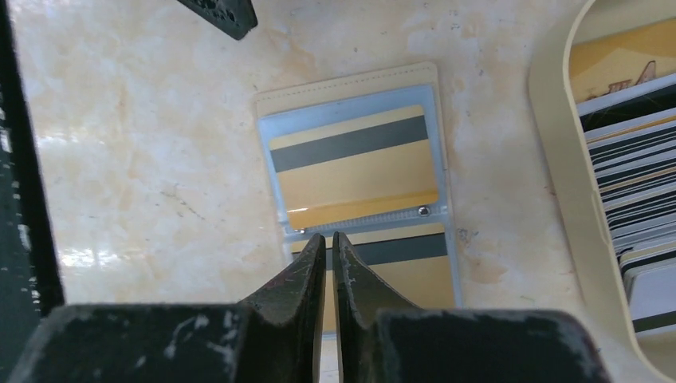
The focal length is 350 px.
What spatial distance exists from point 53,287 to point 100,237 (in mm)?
54

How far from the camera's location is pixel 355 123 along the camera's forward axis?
0.606 ft

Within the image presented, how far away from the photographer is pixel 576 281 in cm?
19.5

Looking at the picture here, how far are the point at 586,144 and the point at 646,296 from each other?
0.259ft

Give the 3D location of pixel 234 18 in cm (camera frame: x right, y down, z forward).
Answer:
(-3.7, -6.2, 12.1)

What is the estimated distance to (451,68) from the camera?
0.186 meters

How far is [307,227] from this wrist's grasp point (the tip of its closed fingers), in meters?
0.050

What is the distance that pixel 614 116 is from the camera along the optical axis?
15.9 cm

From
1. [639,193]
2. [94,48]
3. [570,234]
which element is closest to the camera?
[639,193]

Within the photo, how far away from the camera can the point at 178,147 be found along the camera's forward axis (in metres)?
0.210

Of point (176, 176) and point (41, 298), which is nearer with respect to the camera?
point (176, 176)

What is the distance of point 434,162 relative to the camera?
0.185 metres

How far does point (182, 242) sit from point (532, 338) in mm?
221

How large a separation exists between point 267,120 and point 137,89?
87 millimetres

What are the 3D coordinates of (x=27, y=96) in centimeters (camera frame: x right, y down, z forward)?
(-19.7, -6.2, 21.6)

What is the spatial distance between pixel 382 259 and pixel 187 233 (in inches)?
4.84

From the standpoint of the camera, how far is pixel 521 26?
17.9cm

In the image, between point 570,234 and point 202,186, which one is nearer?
point 570,234

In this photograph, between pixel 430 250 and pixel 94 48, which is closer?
pixel 430 250

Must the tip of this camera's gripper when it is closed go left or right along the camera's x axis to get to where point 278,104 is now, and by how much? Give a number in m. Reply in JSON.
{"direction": "left", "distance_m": 0.030}

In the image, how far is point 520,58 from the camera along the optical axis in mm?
182

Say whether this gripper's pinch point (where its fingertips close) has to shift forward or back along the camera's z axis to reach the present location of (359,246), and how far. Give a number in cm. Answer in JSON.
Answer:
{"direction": "forward", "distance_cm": 4.1}

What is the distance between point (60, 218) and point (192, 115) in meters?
0.117

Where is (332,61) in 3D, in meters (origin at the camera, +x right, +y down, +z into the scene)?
(-0.004, -0.074, 0.193)

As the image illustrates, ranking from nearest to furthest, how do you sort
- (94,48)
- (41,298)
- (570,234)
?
1. (570,234)
2. (94,48)
3. (41,298)

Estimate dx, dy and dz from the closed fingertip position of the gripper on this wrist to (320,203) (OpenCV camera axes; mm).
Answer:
(-6, -15, 45)

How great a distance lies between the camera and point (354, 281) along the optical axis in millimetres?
92
